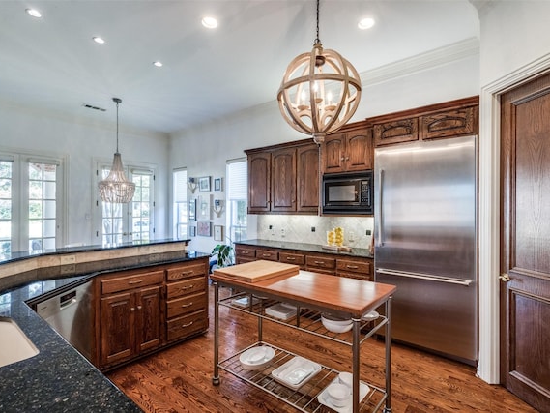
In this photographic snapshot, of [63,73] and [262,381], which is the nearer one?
[262,381]

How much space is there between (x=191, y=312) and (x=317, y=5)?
10.6ft

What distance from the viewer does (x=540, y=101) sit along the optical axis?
6.86 ft

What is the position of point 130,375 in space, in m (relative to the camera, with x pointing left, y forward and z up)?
(1.27, 2.57, -1.49)

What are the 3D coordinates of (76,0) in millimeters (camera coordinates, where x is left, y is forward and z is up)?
(1678, 2475, 1744)

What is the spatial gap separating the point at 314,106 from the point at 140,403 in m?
2.50

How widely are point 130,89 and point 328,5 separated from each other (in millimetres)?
3195

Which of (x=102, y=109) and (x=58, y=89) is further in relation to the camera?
(x=102, y=109)

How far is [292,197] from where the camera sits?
168 inches

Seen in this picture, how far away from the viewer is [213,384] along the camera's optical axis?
2430mm

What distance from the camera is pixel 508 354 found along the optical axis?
2.33 m

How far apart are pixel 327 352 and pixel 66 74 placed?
4.68 meters

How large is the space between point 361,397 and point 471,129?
2.45 meters

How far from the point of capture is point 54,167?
5.32 meters

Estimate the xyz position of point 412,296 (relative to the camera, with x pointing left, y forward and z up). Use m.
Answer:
(-1.41, 2.95, -0.92)

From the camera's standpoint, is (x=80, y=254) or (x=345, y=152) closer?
(x=80, y=254)

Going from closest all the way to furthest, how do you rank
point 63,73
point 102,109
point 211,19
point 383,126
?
point 211,19 → point 383,126 → point 63,73 → point 102,109

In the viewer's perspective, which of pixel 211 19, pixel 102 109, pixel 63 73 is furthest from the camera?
pixel 102 109

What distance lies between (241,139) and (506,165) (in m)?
4.08

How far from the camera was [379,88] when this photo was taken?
3.81m

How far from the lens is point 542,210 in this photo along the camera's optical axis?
2.08 m

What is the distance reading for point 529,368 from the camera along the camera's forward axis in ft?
7.11

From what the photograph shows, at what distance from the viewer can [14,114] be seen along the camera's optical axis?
16.0 feet
